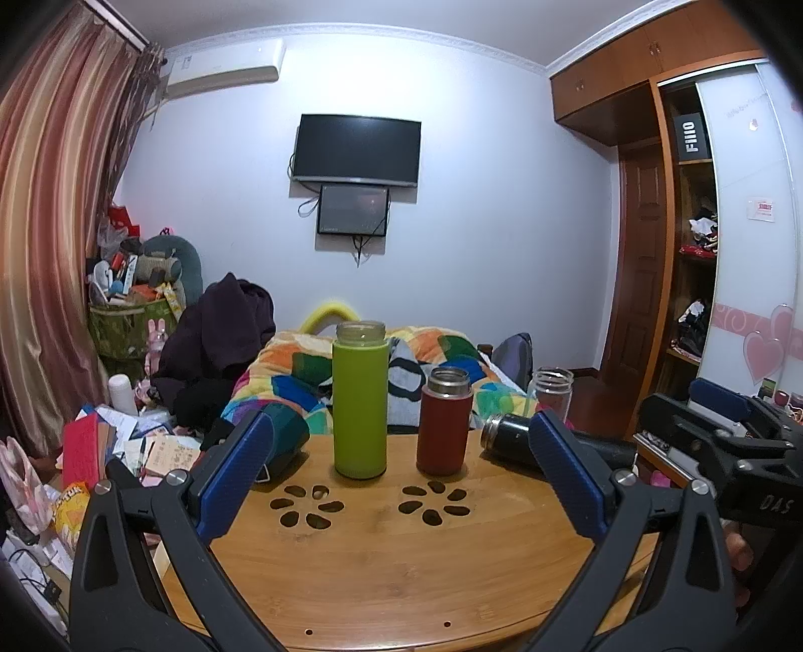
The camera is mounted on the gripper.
To grasp the tall green cup seen at (361,354), the gripper must open about 6 cm.
Of the tall green cup seen at (361,354) and the colourful quilt seen at (291,372), the one in front from the camera's view is the tall green cup.
From the tall green cup seen at (361,354) to the colourful quilt seen at (291,372) it is 60 cm.
